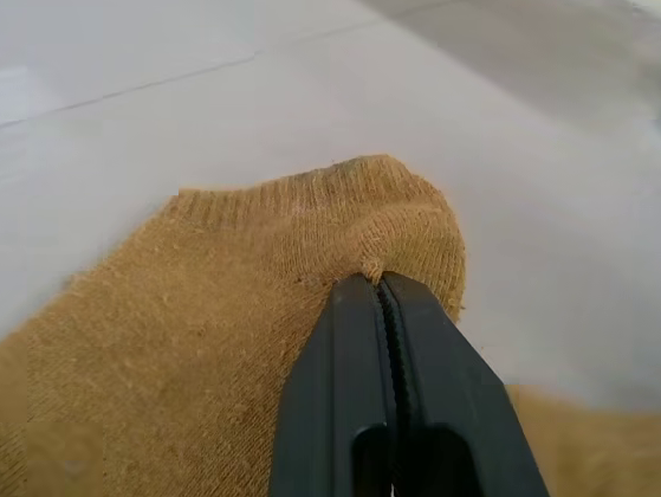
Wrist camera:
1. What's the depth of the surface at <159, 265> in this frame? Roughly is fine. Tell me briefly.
4 inches.
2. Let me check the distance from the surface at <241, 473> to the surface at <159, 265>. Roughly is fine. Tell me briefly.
roughly 2 inches
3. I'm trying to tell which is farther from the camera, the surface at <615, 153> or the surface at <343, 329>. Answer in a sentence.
I think the surface at <615, 153>.
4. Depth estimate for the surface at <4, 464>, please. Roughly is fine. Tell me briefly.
Roughly 3 inches from the viewpoint.
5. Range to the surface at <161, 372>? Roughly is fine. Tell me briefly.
4 inches from the camera.
